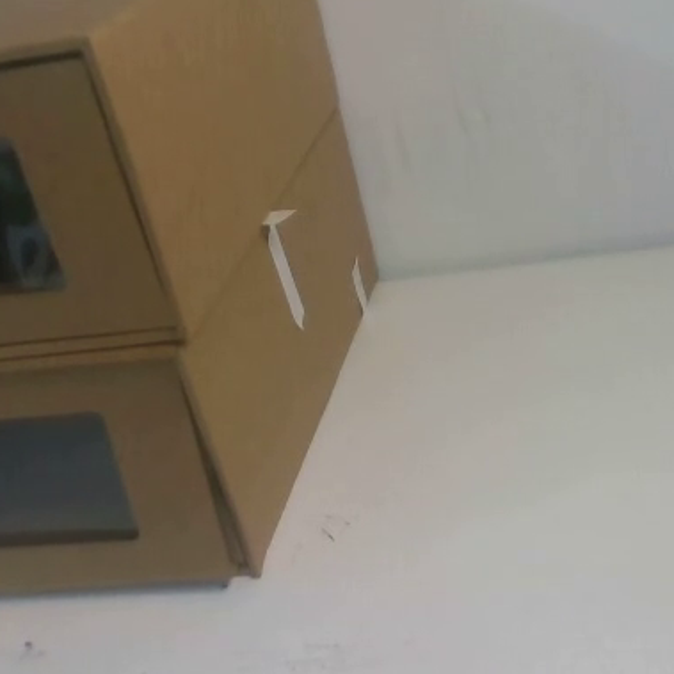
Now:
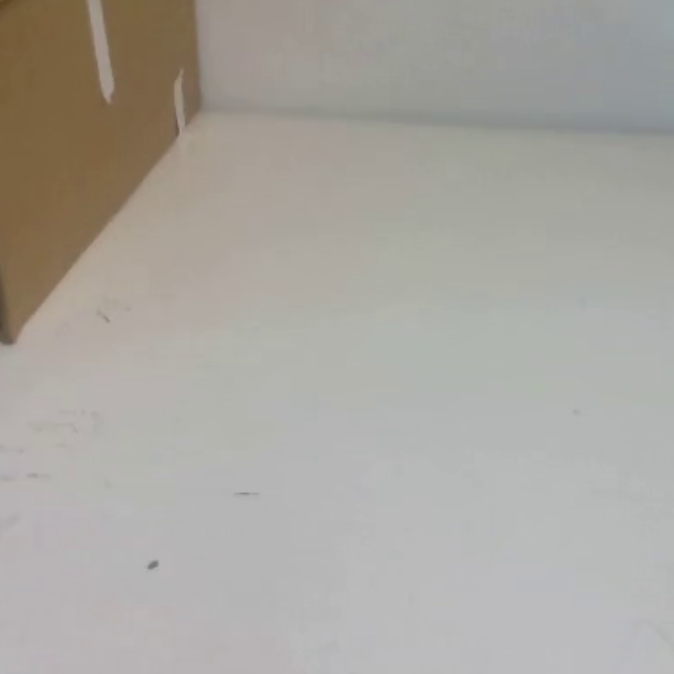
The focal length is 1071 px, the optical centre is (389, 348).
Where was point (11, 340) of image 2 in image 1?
[257, 573]
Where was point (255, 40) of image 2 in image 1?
[417, 212]
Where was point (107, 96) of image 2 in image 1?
[300, 323]
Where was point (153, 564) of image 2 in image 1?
out of view
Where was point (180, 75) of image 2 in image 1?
[356, 262]
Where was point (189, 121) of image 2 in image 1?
[370, 297]
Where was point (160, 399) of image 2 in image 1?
[390, 620]
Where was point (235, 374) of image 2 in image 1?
[450, 583]
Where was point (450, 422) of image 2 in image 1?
[654, 614]
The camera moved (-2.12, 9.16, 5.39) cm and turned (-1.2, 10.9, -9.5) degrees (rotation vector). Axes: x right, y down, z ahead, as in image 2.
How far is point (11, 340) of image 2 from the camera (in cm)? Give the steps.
Match in image 1: (257, 573)
Lens distortion: small
With the camera's turn undone = (257, 573) rotated by (1.2, -10.9, 9.5) degrees = (9, 516)
Disparity in y = 516 - 340 = 176 px
Pixels from centre = 516 - 348 = 168 px
Depth = (focal length * move down - pixels from centre * move ahead) / disparity = (1071 * 9.16 - 168 * 5.39) / 176 = (9810.36 - 905.52) / 176 = 8904.84 / 176 = 50.6 cm
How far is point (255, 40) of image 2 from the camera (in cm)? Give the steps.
Match in image 1: (417, 212)
Lens distortion: small
With the camera's turn undone = (417, 212) rotated by (1.2, -10.9, 9.5) degrees = (237, 177)
Disparity in y = 177 - 40 = 137 px
Pixels from centre = 177 - 348 = -171 px
Depth = (focal length * move down - pixels from centre * move ahead) / disparity = (1071 * 9.16 - (-171) * 5.39) / 137 = (9810.36 - (-921.69)) / 137 = 10732.05 / 137 = 78.3 cm
